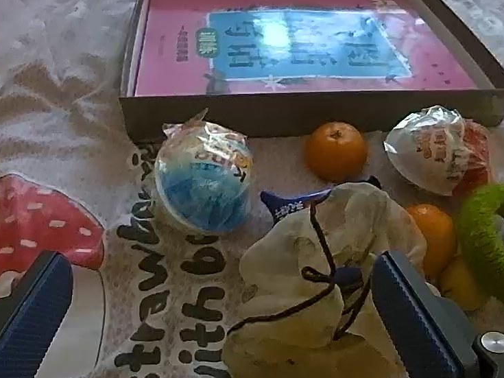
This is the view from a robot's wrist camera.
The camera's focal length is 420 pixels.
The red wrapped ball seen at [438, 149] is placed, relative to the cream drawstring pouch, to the right in this shot.
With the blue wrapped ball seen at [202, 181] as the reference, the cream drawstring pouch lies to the right in the picture.
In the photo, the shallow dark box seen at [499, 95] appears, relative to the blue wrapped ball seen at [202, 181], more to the right.
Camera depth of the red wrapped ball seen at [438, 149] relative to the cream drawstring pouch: farther.
